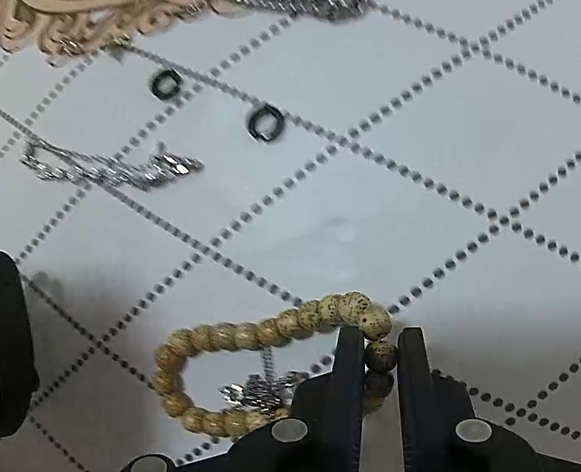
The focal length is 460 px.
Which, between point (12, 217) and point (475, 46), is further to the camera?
point (12, 217)

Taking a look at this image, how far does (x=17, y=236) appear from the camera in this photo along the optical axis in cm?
19.2

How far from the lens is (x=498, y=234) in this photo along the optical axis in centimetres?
14.3

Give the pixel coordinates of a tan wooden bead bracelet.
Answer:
[235, 336]

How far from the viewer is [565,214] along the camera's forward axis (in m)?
0.138

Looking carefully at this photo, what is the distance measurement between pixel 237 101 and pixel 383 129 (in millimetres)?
58

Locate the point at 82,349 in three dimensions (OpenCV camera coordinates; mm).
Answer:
(-89, 47, 176)

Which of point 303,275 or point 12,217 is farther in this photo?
point 12,217

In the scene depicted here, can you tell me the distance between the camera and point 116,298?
174 millimetres

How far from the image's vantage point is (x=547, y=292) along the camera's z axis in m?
0.137

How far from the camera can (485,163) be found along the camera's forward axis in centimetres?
14.7

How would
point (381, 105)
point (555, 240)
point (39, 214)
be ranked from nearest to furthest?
1. point (555, 240)
2. point (381, 105)
3. point (39, 214)

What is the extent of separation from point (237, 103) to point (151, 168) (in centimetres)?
4.3

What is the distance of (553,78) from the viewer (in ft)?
0.473

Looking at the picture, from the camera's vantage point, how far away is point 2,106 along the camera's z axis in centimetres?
20.7

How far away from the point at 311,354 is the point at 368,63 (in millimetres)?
107

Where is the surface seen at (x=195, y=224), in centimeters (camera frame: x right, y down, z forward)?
(-3.6, -0.4, 16.9)

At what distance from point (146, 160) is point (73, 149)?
43 millimetres
